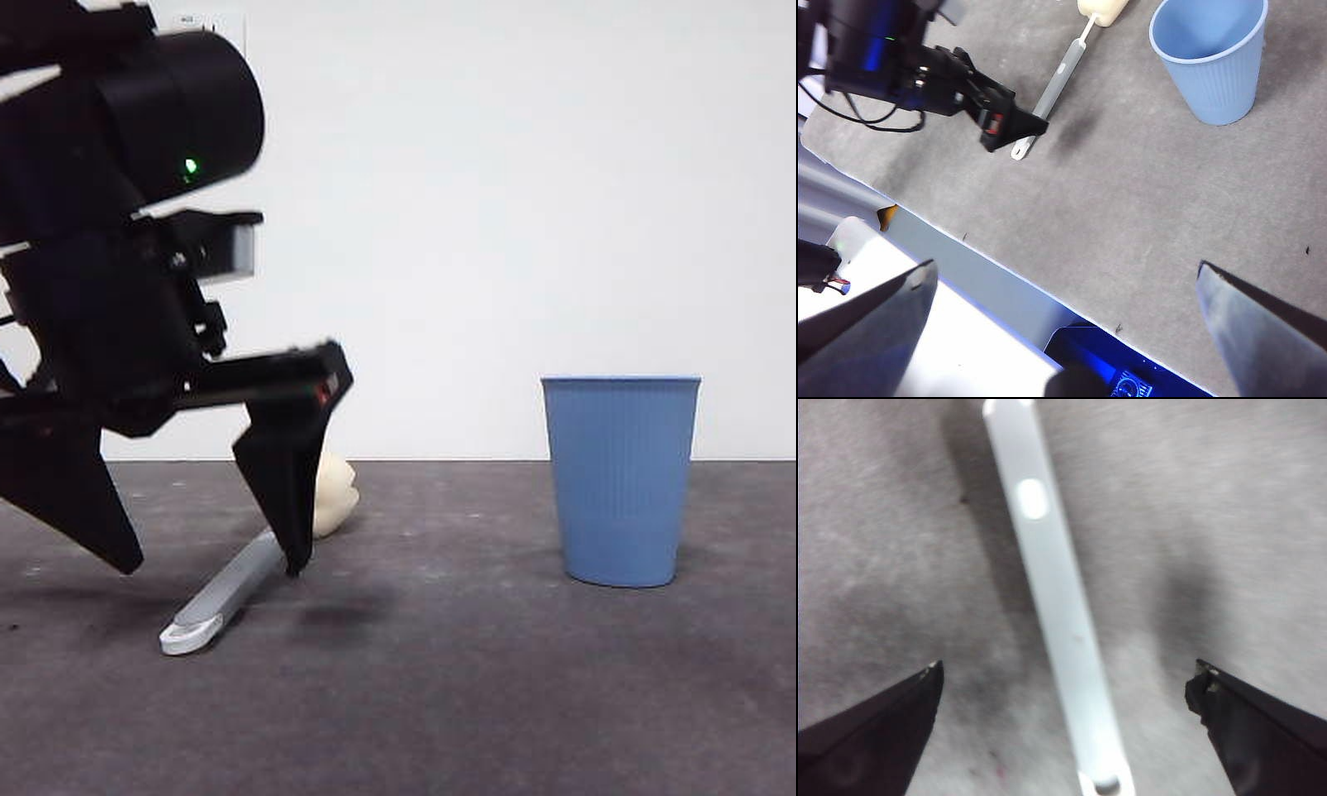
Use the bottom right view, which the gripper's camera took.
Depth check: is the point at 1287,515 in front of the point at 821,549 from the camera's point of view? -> No.
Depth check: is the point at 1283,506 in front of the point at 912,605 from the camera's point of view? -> No.
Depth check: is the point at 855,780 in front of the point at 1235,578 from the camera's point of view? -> Yes.
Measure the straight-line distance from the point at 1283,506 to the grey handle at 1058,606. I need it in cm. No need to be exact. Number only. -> 12
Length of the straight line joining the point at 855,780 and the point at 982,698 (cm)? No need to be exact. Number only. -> 7
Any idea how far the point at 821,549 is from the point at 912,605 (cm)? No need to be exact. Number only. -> 4
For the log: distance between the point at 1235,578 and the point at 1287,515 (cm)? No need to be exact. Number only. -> 4
